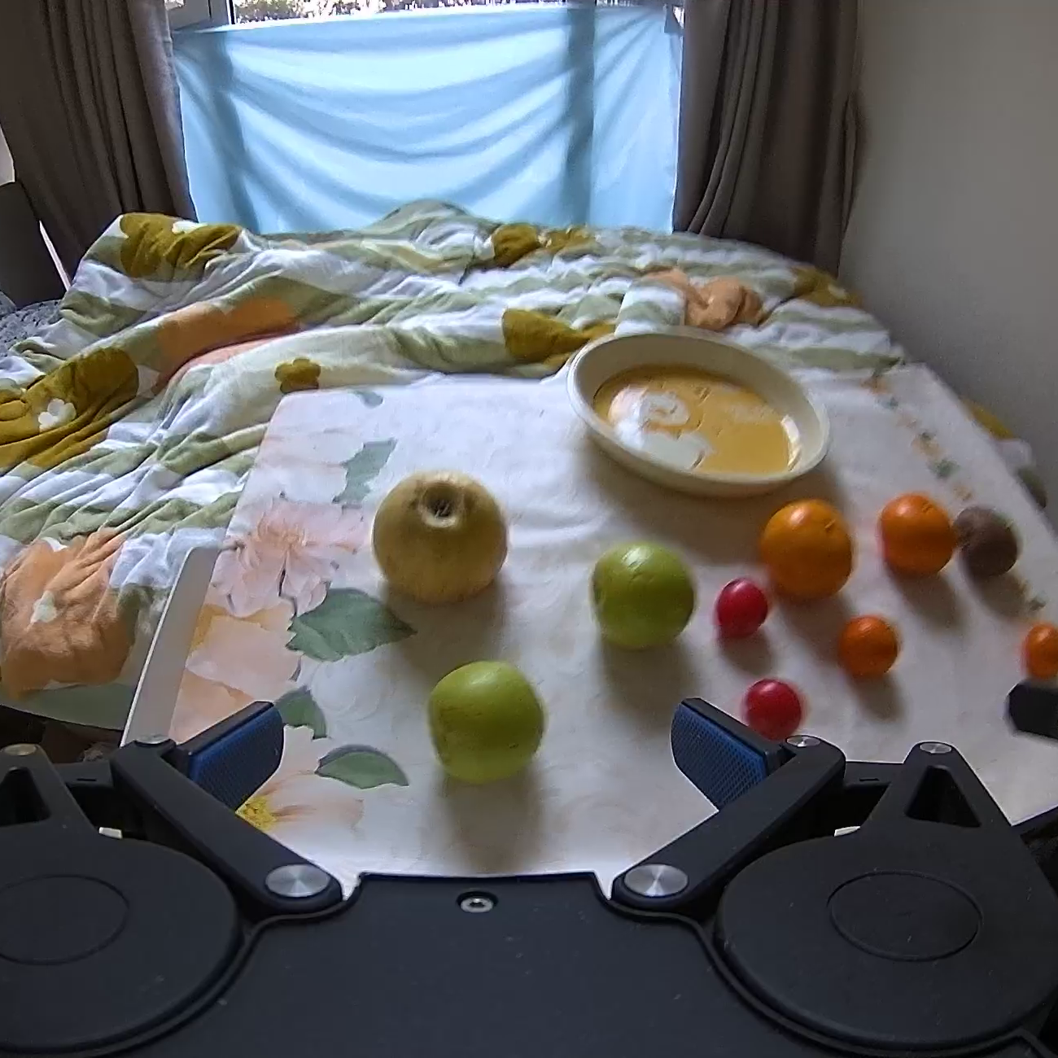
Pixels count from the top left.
Judging by the image, how wide do you think the green apple at column 487, row 714 is, in millimetres? A rough figure will do.
46 mm
Now determine: the flowered quilt at column 8, row 553 or the green apple at column 487, row 714, which is farther from the camera?
the flowered quilt
Tell me the distance between the camera and the orange fruit at column 803, row 541. I need it in millimetres. A rough figure will do.
292 mm
I'd like the distance from the camera to the bowl at column 600, row 361. I need it in millimetres. A rough figure will do.
443 mm
